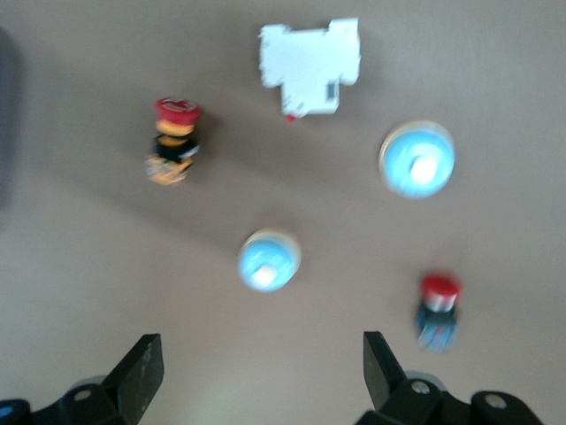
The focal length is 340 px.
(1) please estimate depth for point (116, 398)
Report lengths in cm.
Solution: 11.1 cm
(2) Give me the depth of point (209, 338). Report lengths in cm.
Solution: 45.8 cm
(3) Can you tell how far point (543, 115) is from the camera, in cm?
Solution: 29.0 cm
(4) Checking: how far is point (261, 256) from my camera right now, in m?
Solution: 0.355 m
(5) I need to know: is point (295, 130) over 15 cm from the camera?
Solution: Yes
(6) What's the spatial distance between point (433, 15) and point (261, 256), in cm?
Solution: 26.2 cm
